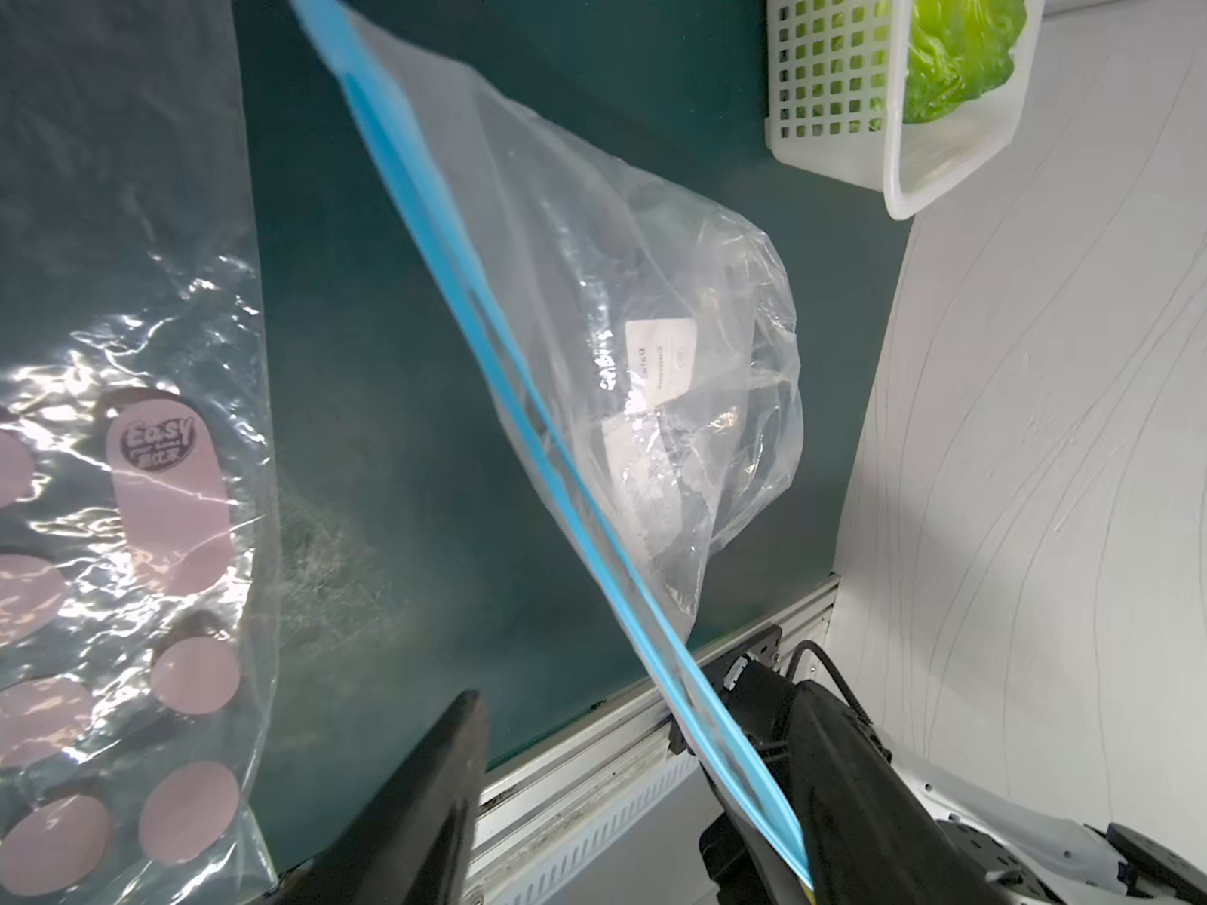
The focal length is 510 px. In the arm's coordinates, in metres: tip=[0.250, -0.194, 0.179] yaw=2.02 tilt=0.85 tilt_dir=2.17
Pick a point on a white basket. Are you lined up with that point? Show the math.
White basket: at (836, 130)
Going straight down, the gripper lands at: (322, 470)
Error right in the picture ≈ 0.298 m
Error up in the picture ≈ 0.138 m
Picture right, in the arm's axes = (cos(yaw), sin(yaw)) = (cos(2.02), sin(2.02)) = (-0.434, 0.901)
Picture up, in the arm's axes = (-sin(yaw), cos(yaw)) = (-0.901, -0.434)
Move = error right × picture right + error up × picture up = 0.298 × (-0.434, 0.901) + 0.138 × (-0.901, -0.434) = (-0.254, 0.209) m
New position = tip + move = (0.250, -0.194) + (-0.254, 0.209) = (-0.004, 0.015) m
Length of the move = √((-0.254)² + 0.209²) = 0.329 m
Lined up (within 0.02 m)? 0.329 ≥ 0.02, so no
